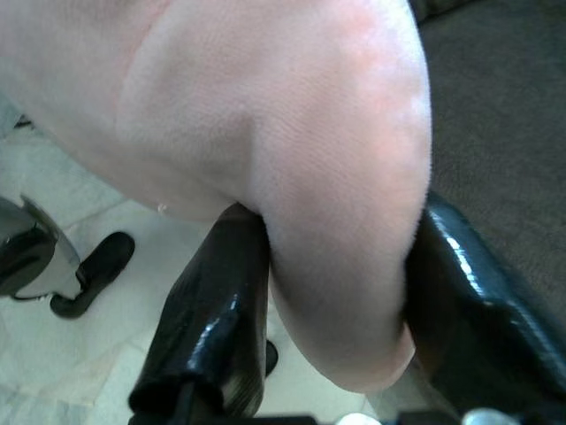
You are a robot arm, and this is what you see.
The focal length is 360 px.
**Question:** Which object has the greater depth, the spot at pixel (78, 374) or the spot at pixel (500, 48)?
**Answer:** spot at pixel (78, 374)

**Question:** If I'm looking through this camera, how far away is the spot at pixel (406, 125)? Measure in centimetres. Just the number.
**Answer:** 6.0

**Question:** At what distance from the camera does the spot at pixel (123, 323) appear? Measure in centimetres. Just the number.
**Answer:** 67.0

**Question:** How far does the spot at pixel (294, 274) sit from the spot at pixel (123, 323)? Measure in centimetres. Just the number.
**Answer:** 70.2

